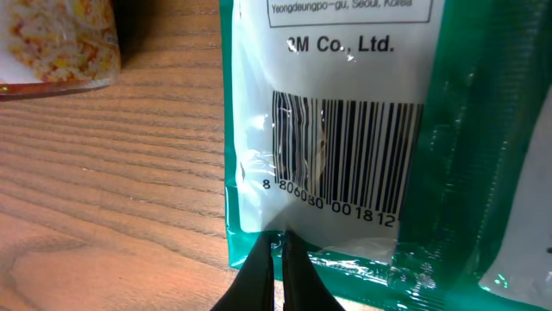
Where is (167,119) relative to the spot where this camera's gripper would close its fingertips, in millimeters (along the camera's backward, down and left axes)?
(-3, -47, 37)

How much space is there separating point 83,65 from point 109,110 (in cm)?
4.4

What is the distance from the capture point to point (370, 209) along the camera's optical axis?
75 millimetres

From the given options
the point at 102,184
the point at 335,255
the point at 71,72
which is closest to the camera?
the point at 71,72

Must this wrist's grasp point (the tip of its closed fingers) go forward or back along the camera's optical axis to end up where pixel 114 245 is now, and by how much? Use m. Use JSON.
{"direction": "forward", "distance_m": 0.033}

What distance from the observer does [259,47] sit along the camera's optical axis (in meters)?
0.072

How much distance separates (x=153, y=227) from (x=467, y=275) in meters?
0.110

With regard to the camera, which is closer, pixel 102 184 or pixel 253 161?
pixel 253 161

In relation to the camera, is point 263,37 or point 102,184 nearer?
point 263,37

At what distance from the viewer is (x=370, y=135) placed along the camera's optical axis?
69 millimetres

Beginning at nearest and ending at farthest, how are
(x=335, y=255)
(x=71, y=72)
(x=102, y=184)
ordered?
(x=71, y=72) < (x=335, y=255) < (x=102, y=184)

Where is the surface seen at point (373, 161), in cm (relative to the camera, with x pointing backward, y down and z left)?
(-7.1, 0.2, -2.5)

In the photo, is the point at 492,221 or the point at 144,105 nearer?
the point at 492,221

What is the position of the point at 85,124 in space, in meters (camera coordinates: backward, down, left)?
(-0.111, -0.012, 0.075)

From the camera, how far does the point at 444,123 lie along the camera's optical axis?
0.065m

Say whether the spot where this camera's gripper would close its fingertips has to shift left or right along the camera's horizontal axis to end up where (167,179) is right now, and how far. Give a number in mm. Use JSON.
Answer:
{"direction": "left", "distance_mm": 40}

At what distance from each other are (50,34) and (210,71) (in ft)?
0.131

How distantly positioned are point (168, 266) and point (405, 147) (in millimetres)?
106

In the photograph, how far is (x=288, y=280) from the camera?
0.065 meters

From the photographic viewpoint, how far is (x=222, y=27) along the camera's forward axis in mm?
80

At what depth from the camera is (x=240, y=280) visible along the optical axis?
6.4 cm

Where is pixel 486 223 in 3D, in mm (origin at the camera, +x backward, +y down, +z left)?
(-69, 17, -53)

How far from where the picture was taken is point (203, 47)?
0.085 m

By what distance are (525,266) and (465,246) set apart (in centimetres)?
1.3

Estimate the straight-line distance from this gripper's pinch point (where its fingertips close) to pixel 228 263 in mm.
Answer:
22

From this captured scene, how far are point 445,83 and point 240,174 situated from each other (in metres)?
0.060

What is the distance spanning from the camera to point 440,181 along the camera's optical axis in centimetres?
6.9
